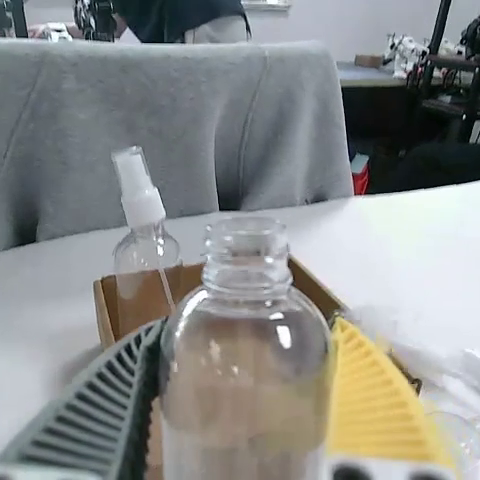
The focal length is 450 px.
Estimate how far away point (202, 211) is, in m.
0.524
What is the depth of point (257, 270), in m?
0.102
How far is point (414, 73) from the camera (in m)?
1.785
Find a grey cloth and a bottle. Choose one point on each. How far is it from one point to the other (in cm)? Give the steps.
Grey cloth: at (10, 125), depth ≈ 42.9 cm
Bottle: at (246, 344), depth ≈ 9.8 cm
Offset across the image ≈ 24.2 cm
Depth offset = 42.9 - 9.8 = 33.1 cm
Straight-line distance = √(offset across the image² + depth offset²) = √(24.2² + 33.1²) = 41.0 cm
